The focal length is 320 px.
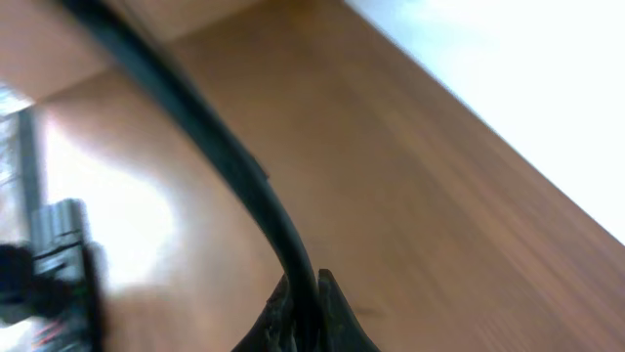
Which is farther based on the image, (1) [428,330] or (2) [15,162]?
(2) [15,162]

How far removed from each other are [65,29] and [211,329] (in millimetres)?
715

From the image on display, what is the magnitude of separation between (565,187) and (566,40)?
228 mm

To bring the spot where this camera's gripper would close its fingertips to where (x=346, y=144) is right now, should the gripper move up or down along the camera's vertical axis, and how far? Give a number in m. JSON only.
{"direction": "up", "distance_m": 0.092}

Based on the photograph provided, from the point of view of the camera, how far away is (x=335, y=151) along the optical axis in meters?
0.597

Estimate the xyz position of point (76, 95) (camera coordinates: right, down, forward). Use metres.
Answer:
(-0.576, -0.195, 0.776)

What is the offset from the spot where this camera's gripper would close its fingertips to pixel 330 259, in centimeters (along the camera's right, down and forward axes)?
(3.3, 9.9, 40.4)

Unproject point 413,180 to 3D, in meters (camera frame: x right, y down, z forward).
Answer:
(0.179, 0.010, 0.547)

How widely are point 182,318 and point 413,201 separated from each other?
411mm

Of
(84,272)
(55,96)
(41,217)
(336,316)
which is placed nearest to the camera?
(336,316)

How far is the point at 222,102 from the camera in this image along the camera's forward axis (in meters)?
0.698

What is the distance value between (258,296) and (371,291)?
172 mm

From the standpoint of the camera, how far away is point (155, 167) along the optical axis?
0.634 meters

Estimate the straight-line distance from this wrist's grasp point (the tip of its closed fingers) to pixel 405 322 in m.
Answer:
0.411

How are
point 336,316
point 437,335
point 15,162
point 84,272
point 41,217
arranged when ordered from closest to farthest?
point 336,316, point 437,335, point 84,272, point 41,217, point 15,162

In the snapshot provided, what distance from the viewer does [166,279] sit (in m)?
0.518

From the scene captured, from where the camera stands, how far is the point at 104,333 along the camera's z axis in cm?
48.8

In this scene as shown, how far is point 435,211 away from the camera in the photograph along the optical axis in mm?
515

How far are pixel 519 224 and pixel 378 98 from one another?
0.337 meters

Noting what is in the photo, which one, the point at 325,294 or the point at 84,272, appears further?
the point at 84,272

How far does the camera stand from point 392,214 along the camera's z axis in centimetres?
52.2

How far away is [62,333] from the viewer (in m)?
0.461

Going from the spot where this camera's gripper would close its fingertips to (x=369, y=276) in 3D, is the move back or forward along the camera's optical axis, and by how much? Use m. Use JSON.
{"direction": "forward", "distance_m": 0.384}

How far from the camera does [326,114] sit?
25.32 inches

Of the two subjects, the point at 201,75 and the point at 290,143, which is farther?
the point at 201,75

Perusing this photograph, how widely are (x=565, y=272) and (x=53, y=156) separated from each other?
0.971 meters

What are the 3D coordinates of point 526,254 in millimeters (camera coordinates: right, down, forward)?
(320, 118, 464)
